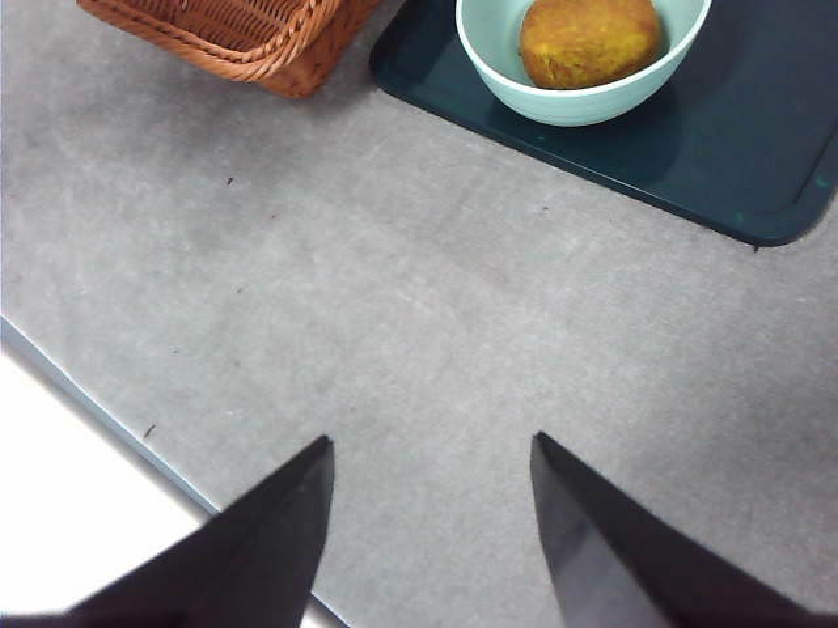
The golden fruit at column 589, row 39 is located twenty-four centimetres from the end effector's fingertips.
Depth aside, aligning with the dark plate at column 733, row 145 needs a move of fifteen centimetres to the right and four centimetres up.
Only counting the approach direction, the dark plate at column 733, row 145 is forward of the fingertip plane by twenty-one centimetres.
